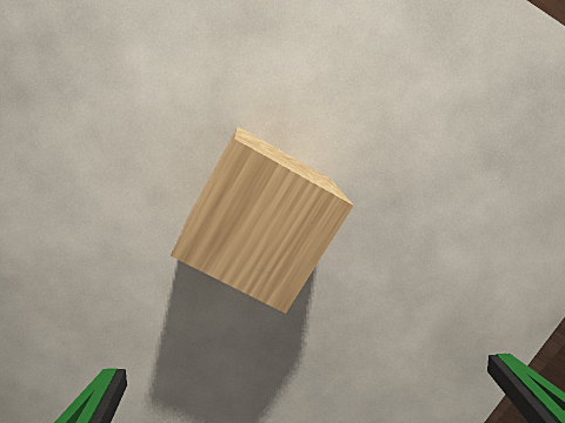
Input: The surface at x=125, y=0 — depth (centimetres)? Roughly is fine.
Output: 24
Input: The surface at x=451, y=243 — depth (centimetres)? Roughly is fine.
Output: 28
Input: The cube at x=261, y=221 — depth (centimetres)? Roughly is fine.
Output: 21
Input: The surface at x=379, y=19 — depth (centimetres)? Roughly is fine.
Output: 25
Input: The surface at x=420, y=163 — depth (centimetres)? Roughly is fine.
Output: 27
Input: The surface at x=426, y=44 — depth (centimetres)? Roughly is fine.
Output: 25
